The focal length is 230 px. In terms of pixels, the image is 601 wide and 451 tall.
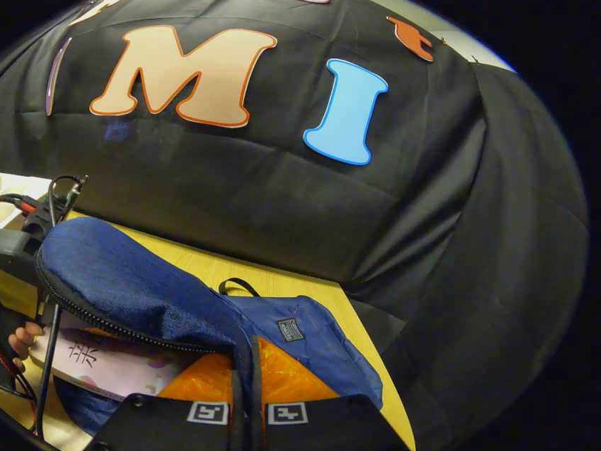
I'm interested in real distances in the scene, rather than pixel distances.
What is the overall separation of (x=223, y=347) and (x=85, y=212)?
23.77 inches

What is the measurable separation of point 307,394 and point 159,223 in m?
0.519

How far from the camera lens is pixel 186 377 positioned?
0.240ft

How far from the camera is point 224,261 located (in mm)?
508

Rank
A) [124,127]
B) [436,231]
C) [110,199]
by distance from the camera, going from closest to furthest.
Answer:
1. [124,127]
2. [110,199]
3. [436,231]

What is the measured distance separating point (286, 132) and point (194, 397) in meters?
0.494

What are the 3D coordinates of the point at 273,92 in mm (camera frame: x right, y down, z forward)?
(-38, -318, 408)

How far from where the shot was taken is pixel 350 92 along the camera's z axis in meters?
0.442

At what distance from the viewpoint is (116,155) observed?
1.219ft

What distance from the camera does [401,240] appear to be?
615 millimetres

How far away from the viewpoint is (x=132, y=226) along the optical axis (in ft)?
1.463

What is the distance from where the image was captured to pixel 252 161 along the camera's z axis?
458 mm

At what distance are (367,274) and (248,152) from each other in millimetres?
489

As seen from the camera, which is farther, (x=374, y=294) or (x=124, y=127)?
(x=374, y=294)

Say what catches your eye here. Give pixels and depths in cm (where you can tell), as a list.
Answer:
- yellow desk (228, 269): 48.2 cm
- schoolbag (135, 287)
- book (107, 362)

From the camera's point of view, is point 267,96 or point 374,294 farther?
point 374,294

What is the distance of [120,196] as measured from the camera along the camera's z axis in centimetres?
41.2

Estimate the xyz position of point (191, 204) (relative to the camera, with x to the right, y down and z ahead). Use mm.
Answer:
(-238, -56, 463)
